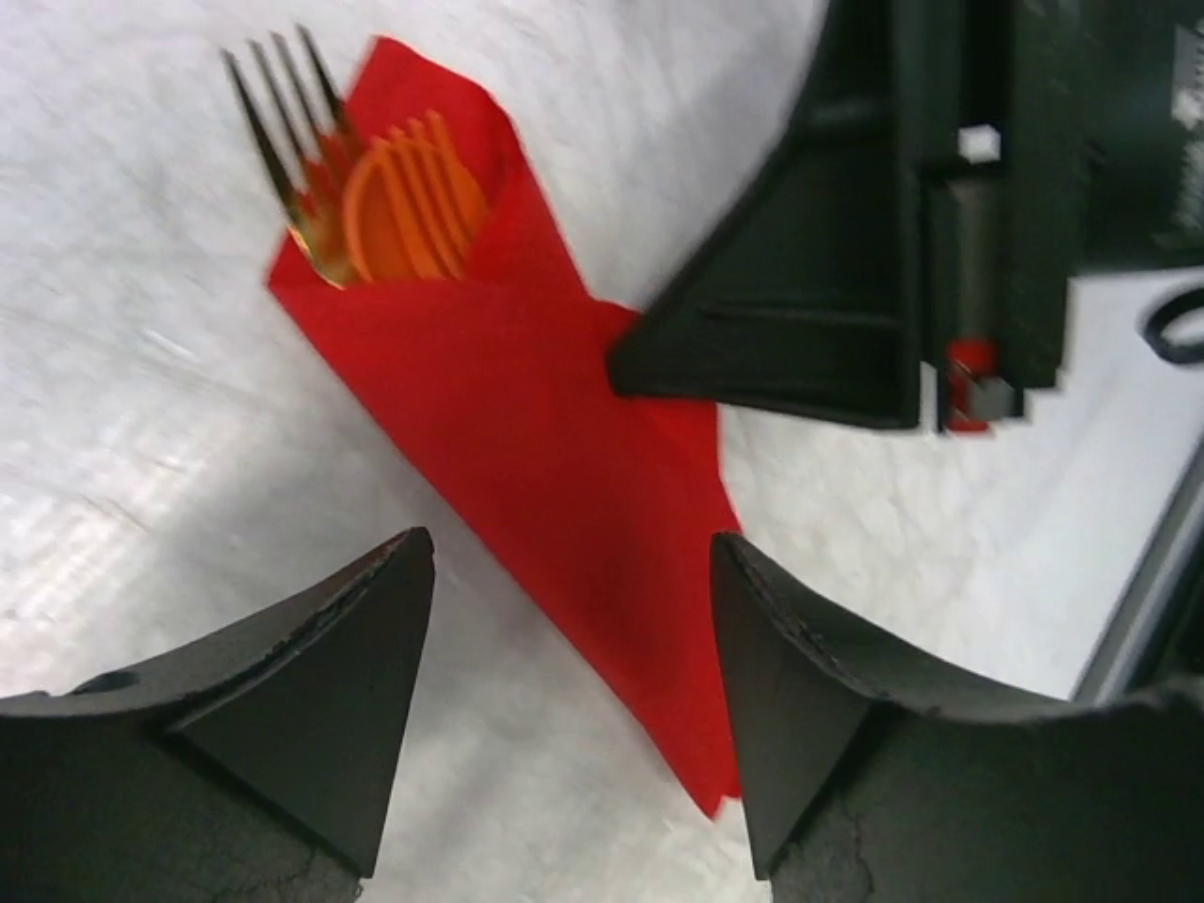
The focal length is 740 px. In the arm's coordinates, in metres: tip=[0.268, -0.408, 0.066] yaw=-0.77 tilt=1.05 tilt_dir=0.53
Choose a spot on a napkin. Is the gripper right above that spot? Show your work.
Napkin: pixel (591, 490)
Going straight down, the gripper lands at: (505, 543)
Gap right in the image ≈ 0.023 m
Gap up in the image ≈ 0.014 m
Image right, in the arm's axes = (cos(yaw), sin(yaw)) = (cos(-0.77), sin(-0.77)) = (0.718, -0.696)
Image up, in the arm's axes = (-sin(yaw), cos(yaw)) = (0.696, 0.718)
Move = gap right * image right + gap up * image up = 0.023 * (0.718, -0.696) + 0.014 * (0.696, 0.718) = (0.026, -0.006) m
New position = tip + move = (0.268, -0.408) + (0.026, -0.006) = (0.294, -0.414) m
Distance to move = sqrt(0.026^2 + (-0.006)^2) = 0.027 m
Lined up (within 0.02 m)? 0.027 >= 0.02, so no
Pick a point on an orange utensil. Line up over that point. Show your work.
Orange utensil: pixel (416, 211)
Going straight down, the gripper lands at: (505, 543)
Gap right in the image ≈ -0.027 m
Gap up in the image ≈ 0.080 m
Image right, in the arm's axes = (cos(yaw), sin(yaw)) = (cos(-0.77), sin(-0.77)) = (0.718, -0.696)
Image up, in the arm's axes = (-sin(yaw), cos(yaw)) = (0.696, 0.718)
Move = gap right * image right + gap up * image up = -0.027 * (0.718, -0.696) + 0.080 * (0.696, 0.718) = (0.036, 0.076) m
New position = tip + move = (0.268, -0.408) + (0.036, 0.076) = (0.304, -0.332) m
Distance to move = sqrt(0.036^2 + 0.076^2) = 0.084 m
Lined up already (within 0.02 m)? 0.084 >= 0.02, so no
